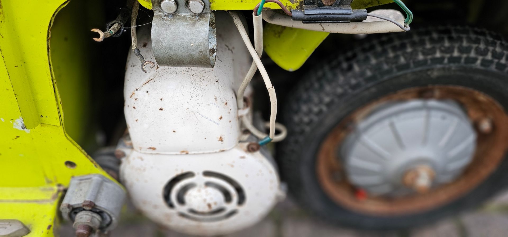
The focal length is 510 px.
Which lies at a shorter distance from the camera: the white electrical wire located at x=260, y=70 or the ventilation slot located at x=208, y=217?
The white electrical wire

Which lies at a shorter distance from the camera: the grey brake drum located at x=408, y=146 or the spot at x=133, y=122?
The spot at x=133, y=122

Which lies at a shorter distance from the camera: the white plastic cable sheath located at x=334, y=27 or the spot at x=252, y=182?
The white plastic cable sheath located at x=334, y=27

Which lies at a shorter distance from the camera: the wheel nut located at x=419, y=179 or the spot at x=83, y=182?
The spot at x=83, y=182

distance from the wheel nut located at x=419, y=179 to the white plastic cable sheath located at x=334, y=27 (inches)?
11 in

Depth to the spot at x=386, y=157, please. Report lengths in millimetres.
651 mm

